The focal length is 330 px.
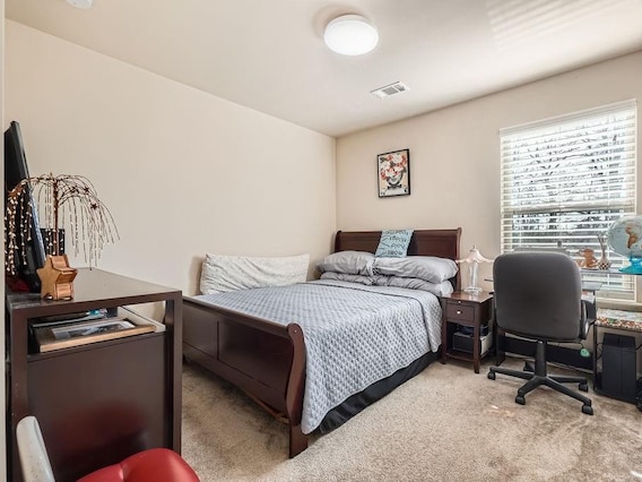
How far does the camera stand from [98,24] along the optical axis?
223 cm

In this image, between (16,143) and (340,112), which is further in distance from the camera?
(340,112)

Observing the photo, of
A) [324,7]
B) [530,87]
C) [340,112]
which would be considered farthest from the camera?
[340,112]

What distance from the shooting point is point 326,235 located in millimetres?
4507

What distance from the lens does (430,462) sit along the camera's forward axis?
66.7 inches

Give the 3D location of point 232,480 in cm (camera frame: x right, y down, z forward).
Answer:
(-42, 114, 160)

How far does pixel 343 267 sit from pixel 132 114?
8.17ft

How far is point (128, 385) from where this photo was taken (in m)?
1.18

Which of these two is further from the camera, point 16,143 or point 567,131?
point 567,131

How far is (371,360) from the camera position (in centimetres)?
222

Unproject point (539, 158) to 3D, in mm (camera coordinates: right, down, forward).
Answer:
(2001, -748, 3002)

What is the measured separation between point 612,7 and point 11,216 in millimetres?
3218

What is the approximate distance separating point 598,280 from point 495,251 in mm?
818

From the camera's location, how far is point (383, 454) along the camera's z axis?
5.80 feet

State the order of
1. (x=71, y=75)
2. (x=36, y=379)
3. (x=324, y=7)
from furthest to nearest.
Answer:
(x=71, y=75) > (x=324, y=7) > (x=36, y=379)

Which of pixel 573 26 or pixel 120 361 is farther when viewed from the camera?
pixel 573 26

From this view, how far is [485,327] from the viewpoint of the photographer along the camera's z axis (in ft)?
9.94

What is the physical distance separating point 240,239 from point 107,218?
1.21m

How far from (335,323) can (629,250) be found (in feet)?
6.90

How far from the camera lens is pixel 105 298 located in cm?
111

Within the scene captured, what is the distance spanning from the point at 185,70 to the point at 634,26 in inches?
129

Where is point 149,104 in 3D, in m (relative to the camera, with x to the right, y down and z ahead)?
(-1.46, -1.16, 2.87)

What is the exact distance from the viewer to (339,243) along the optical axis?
14.9ft
